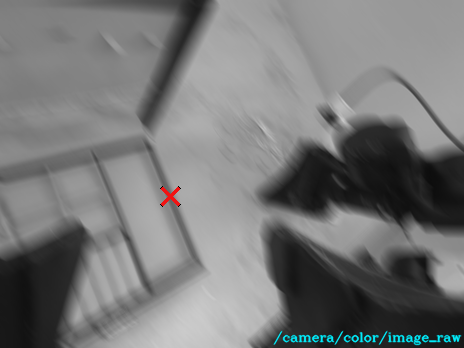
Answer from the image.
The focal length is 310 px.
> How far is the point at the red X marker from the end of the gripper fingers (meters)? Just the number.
0.216
